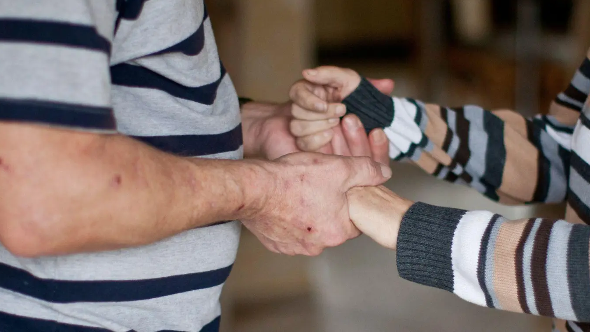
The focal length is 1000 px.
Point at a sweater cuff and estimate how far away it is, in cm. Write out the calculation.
Position in the image: (428, 245)
Edge pixels: (425, 285), (430, 205)
Apparent size = √((430 − 425)² + (285 − 205)²) = 80 px
Actual size ≈ 7.5 cm
Distance = focal length × actual size ÷ apparent size = 1000 × 7.5 ÷ 80 = 93.8 cm
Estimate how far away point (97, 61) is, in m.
0.729
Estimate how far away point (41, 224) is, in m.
0.741
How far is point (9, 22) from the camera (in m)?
0.705
